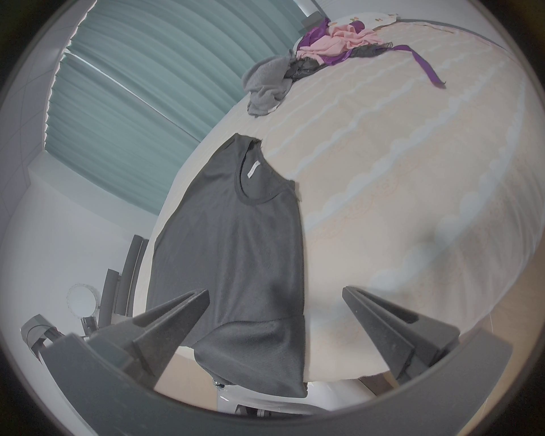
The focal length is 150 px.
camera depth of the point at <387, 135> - 0.114 meters.
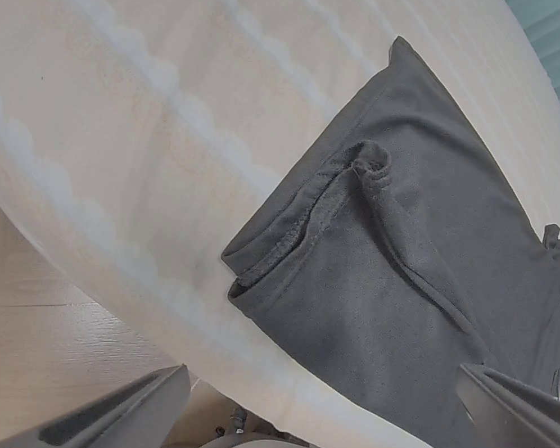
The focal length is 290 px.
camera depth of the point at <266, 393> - 0.158 meters.
